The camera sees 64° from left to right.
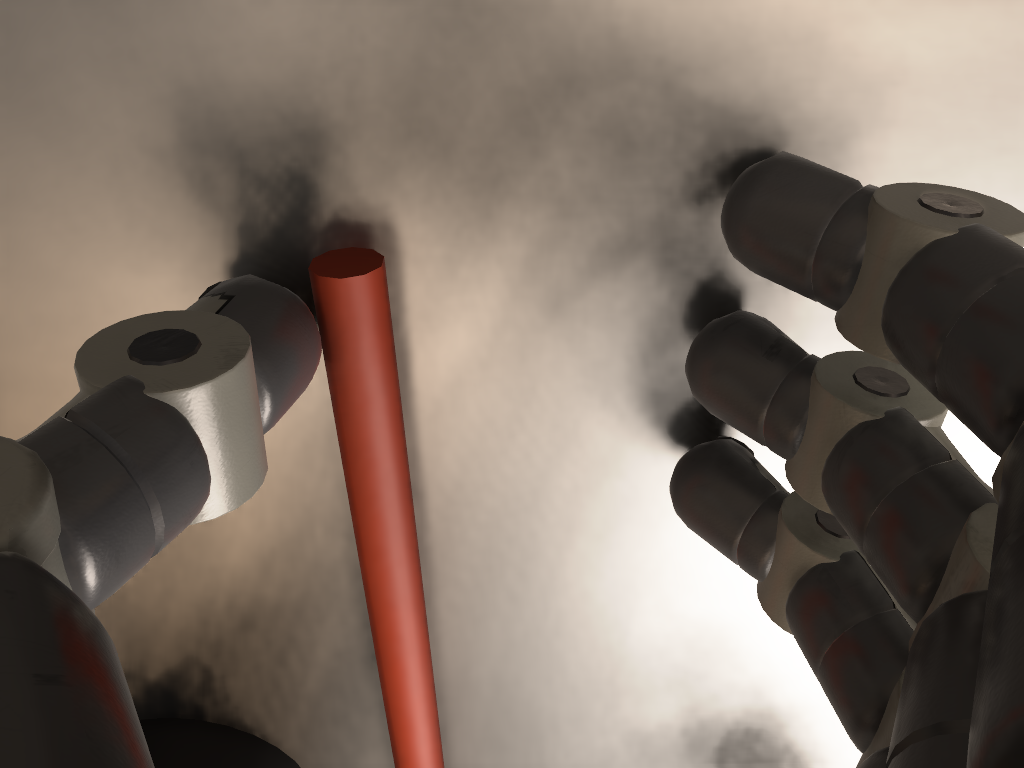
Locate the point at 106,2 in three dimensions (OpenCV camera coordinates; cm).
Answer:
(-6.7, -6.3, 13.5)

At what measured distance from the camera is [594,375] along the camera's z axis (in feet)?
0.568

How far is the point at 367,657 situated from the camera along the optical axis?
22.3 cm

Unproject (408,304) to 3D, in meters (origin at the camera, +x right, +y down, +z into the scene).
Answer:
(-0.021, -0.016, 0.164)

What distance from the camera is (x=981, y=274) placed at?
0.102m

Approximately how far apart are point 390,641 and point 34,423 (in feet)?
0.310

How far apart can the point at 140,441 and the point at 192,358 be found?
0.057ft

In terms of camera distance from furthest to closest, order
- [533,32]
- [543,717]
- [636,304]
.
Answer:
1. [543,717]
2. [636,304]
3. [533,32]

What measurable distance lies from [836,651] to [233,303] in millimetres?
116

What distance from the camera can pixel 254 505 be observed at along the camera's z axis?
0.194 m

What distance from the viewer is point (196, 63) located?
0.140 meters

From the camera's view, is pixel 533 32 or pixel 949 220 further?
pixel 533 32

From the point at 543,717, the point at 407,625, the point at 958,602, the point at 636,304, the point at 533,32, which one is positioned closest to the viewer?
the point at 958,602

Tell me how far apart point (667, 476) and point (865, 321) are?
0.243 feet

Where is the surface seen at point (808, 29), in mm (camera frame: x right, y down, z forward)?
(49, -59, 136)

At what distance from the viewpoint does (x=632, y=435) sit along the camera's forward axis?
182 mm

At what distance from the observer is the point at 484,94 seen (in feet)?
0.467

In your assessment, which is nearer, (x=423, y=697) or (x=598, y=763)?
(x=423, y=697)

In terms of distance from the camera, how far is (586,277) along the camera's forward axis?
161 millimetres

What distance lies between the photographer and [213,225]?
0.156 m

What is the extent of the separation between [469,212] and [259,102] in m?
0.041

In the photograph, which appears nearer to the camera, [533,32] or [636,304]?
[533,32]

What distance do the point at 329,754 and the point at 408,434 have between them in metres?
0.124
